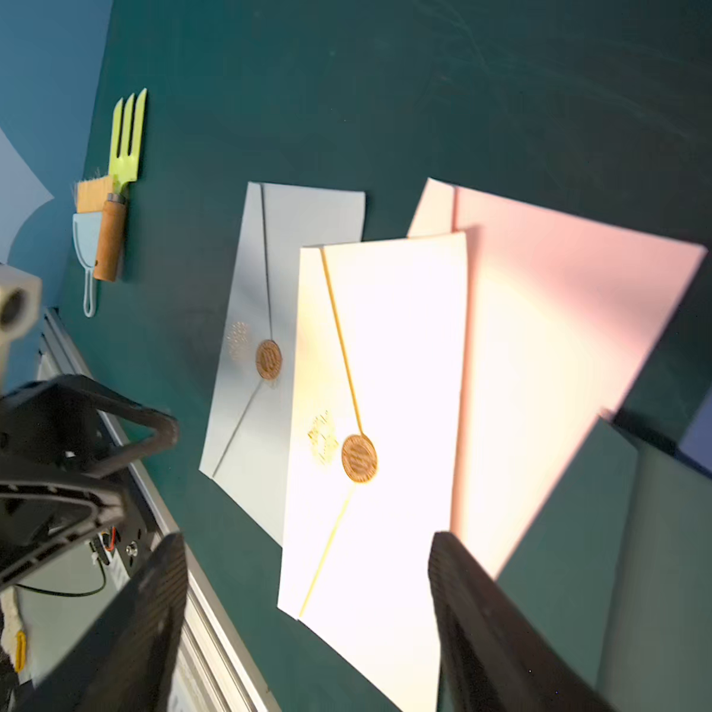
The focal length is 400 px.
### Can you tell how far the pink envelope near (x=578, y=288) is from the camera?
about 0.159 meters

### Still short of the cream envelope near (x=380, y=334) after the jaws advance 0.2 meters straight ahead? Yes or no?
no

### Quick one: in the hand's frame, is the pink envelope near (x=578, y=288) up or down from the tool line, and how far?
up: 0.032 meters

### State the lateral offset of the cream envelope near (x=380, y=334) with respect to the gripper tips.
right: 0.043 meters

